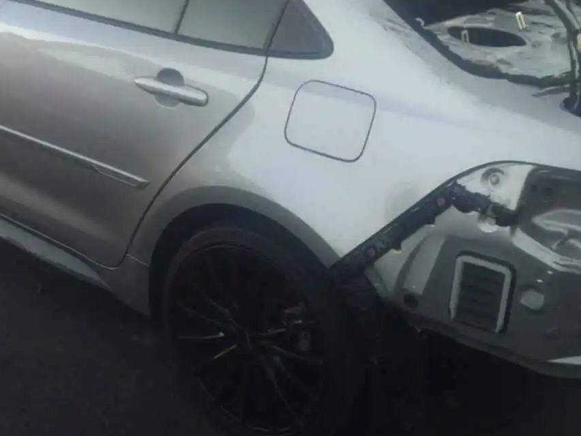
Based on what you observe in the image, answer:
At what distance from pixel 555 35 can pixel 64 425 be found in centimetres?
194

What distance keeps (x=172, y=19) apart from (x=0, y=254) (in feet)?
5.09

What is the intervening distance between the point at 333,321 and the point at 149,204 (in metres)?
0.72

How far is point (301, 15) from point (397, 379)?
1035 millimetres

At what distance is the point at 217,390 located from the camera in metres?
3.05

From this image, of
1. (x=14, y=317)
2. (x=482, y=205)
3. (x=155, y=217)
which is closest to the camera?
(x=482, y=205)

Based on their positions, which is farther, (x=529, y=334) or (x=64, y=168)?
(x=64, y=168)

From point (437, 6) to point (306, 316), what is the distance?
1062 mm

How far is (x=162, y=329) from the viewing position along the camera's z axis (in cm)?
341

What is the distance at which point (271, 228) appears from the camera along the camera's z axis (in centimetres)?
272

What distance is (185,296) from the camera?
299 cm

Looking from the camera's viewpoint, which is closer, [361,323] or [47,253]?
[361,323]

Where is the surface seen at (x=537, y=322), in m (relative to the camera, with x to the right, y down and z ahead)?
(0.60, 0.25, 2.44)

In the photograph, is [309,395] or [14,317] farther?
[14,317]

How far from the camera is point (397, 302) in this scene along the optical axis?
8.41 feet

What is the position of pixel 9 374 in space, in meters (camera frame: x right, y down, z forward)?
(-0.95, 0.53, 3.27)

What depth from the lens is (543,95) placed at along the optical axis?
2.56 meters

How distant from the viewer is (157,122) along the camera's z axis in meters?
2.90

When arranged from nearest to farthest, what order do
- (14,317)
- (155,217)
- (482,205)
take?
(482,205), (155,217), (14,317)

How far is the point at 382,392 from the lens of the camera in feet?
8.86

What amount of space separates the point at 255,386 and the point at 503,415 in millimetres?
932

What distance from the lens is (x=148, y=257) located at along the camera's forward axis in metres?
3.09

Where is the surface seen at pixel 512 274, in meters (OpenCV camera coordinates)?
(0.54, 0.14, 2.41)
